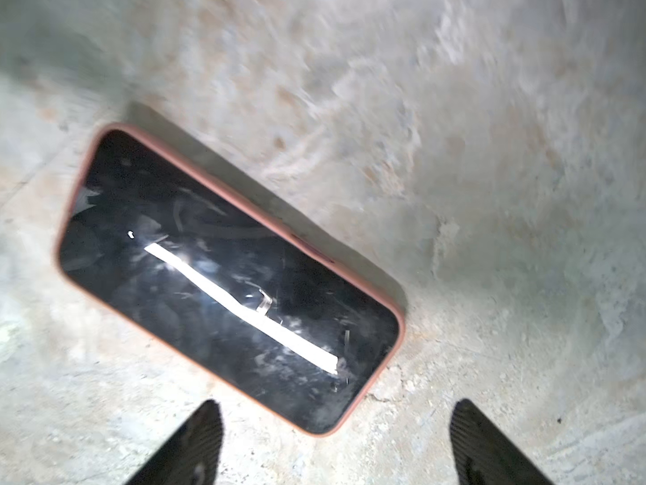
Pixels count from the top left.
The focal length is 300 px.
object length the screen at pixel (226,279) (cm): 15.1
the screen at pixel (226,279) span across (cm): 7.5
